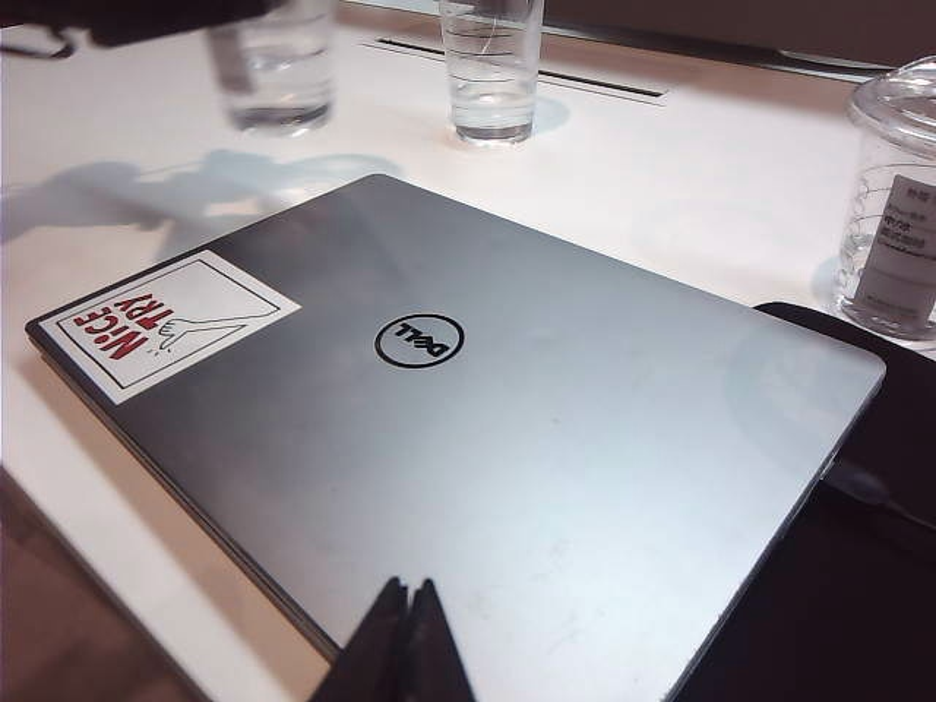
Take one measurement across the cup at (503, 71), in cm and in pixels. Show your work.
Actual span ≈ 6.8 cm
Edge pixels: (448, 71), (537, 71)
Span in pixels = 537 − 448 = 89 px
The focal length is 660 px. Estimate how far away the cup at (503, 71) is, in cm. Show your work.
Depth = focal length × actual span / span in pixels = 660 × 6.8 / 89 = 50.4 cm
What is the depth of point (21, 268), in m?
0.40
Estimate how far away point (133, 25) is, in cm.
32.8
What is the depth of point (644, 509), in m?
0.22
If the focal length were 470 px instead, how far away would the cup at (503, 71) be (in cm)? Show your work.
Depth = focal length × actual span / span in pixels = 470 × 6.8 / 89 = 35.9 cm
